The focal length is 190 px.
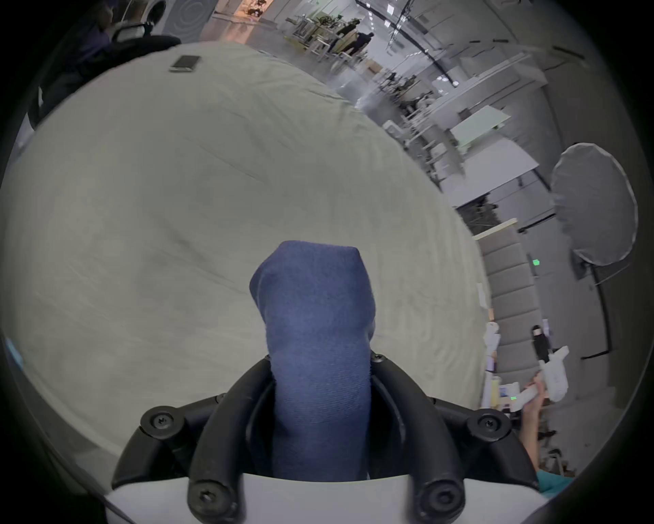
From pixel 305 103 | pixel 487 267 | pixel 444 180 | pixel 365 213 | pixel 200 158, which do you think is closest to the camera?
pixel 200 158

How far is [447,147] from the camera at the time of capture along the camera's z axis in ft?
8.300

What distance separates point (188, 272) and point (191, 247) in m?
0.030

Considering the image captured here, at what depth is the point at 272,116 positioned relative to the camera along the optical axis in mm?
346

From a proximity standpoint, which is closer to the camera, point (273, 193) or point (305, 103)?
point (273, 193)

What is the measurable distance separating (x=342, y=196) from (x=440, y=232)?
51.5cm

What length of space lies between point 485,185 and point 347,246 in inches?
122.90

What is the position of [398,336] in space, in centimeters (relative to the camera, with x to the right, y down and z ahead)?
(13.3, 13.7, 32.9)

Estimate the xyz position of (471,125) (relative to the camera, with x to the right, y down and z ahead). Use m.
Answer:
(2.902, -2.772, 2.530)

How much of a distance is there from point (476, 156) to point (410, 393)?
408.6 centimetres

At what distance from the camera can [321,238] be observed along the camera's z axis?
0.301m

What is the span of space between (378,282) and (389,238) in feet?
0.414

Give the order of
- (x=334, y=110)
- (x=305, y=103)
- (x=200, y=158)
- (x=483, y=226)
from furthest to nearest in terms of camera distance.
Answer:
(x=483, y=226)
(x=334, y=110)
(x=305, y=103)
(x=200, y=158)

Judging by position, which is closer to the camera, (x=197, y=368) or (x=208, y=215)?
(x=197, y=368)

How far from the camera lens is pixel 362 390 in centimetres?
7.0

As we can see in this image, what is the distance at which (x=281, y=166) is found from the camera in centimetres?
30.7

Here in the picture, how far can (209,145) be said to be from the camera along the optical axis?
23.5cm

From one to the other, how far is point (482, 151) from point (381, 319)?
3960 millimetres

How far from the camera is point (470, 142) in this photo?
2.522 meters

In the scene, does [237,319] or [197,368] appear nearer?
[197,368]

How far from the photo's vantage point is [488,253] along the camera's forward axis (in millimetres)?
1068

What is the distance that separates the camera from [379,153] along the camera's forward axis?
602 millimetres

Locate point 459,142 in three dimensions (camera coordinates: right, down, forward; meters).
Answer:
(2.514, -2.281, 2.660)
